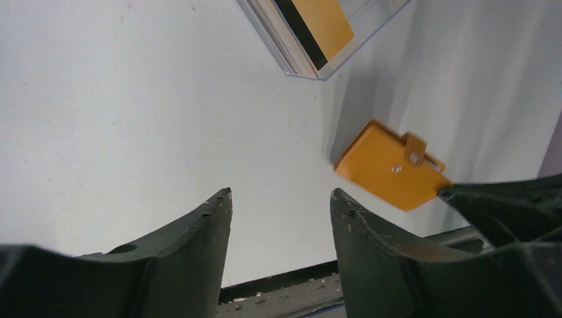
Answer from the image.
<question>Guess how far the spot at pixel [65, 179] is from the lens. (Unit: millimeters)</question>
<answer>Approximately 225 millimetres</answer>
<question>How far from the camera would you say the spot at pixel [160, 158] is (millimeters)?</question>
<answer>Approximately 252 millimetres</answer>
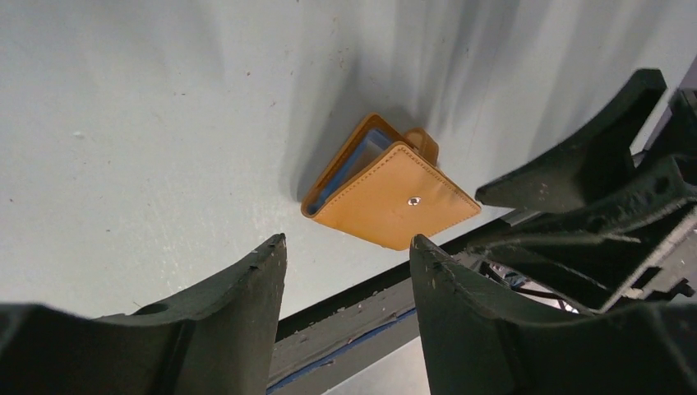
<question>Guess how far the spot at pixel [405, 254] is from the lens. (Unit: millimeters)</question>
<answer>Approximately 324 millimetres</answer>
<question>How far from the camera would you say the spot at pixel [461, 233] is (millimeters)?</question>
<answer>Approximately 364 millimetres</answer>
